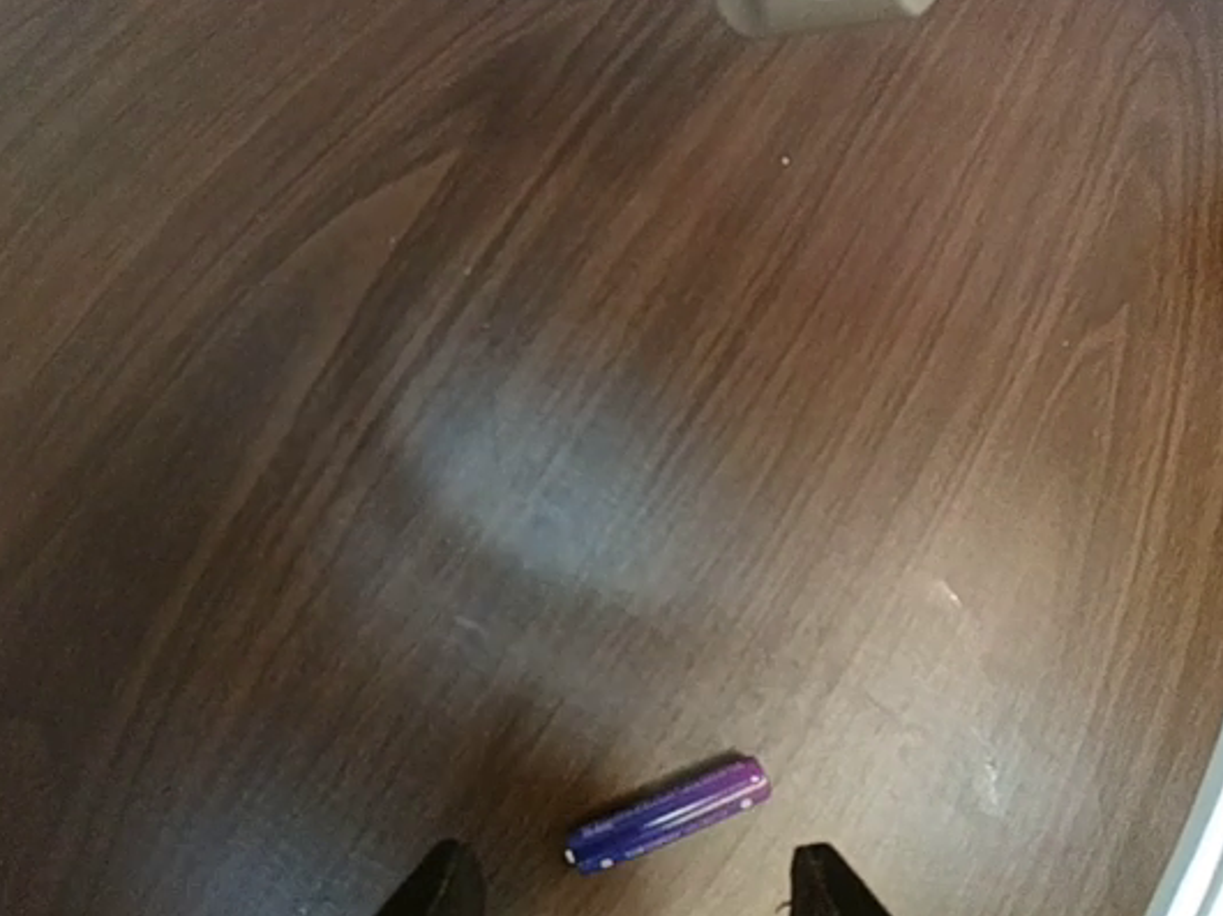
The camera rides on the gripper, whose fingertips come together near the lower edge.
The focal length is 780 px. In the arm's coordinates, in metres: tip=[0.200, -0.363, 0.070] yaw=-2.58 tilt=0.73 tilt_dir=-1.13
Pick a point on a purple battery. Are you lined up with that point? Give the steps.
Purple battery: pixel (668, 813)
Where the gripper would land if it went straight down: (602, 819)
Gap right in the image ≈ 0.013 m
Gap up in the image ≈ 0.002 m
Image right, in the arm's axes = (cos(yaw), sin(yaw)) = (cos(-2.58), sin(-2.58)) = (-0.846, -0.533)
Image up, in the arm's axes = (-sin(yaw), cos(yaw)) = (0.533, -0.846)
Move = gap right × image right + gap up × image up = 0.013 × (-0.846, -0.533) + 0.002 × (0.533, -0.846) = (-0.010, -0.009) m
New position = tip + move = (0.200, -0.363) + (-0.010, -0.009) = (0.190, -0.372) m
Distance to move = √((-0.010)² + (-0.009)²) = 0.013 m
Lined up (within 0.02 m)? 0.013 < 0.02, so yes
